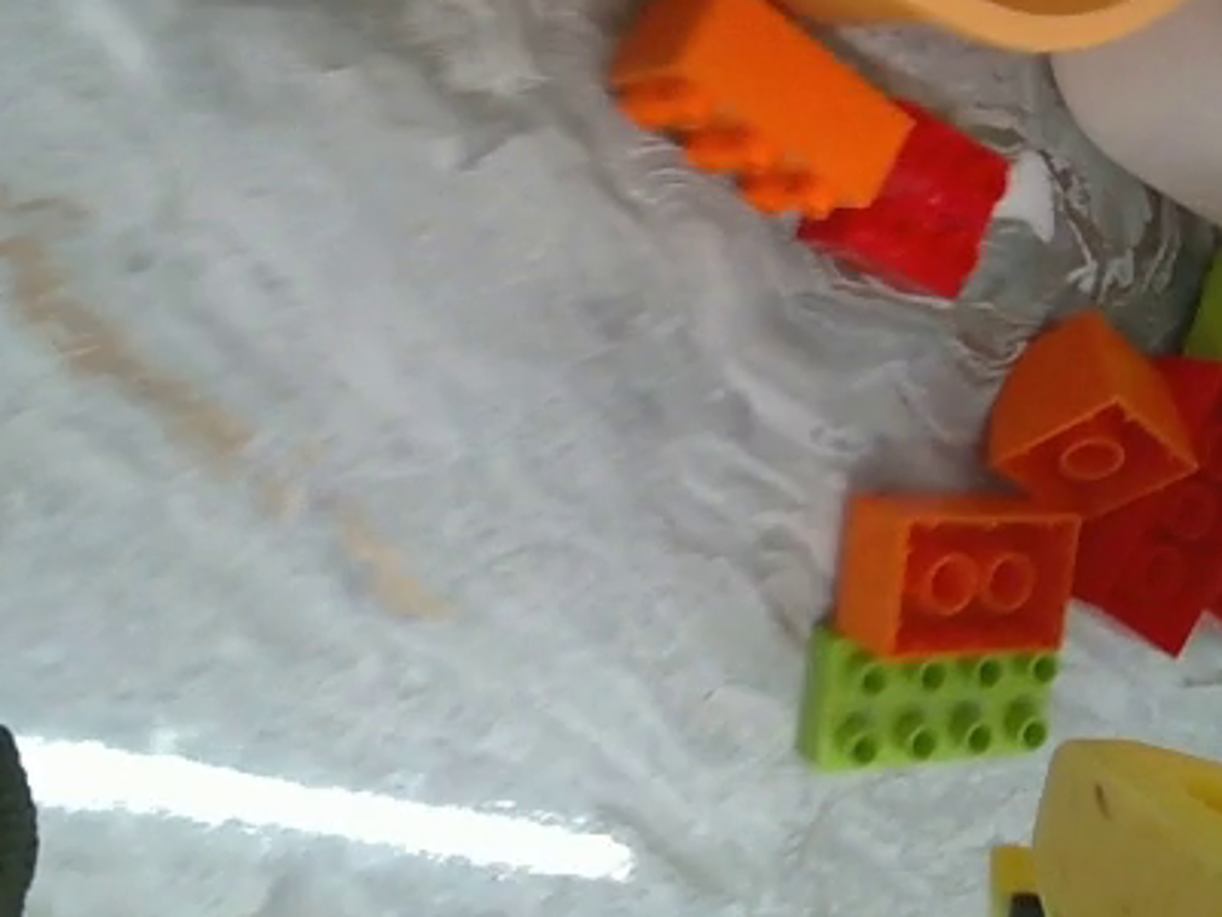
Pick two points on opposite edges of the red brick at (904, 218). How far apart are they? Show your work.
Actual size ≈ 3.3 cm
Endpoints: (873, 273), (956, 130)
Apparent size = √((956 − 873)² + (273 − 130)²) = 165 px
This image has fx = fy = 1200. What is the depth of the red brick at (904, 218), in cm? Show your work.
Depth = focal length × actual size / apparent size = 1200 × 3.3 / 165 = 24.0 cm
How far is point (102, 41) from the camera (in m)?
0.205
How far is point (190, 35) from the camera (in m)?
0.209
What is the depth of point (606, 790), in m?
0.259
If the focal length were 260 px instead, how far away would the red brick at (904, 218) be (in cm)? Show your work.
Depth = focal length × actual size / apparent size = 260 × 3.3 / 165 = 5.2 cm
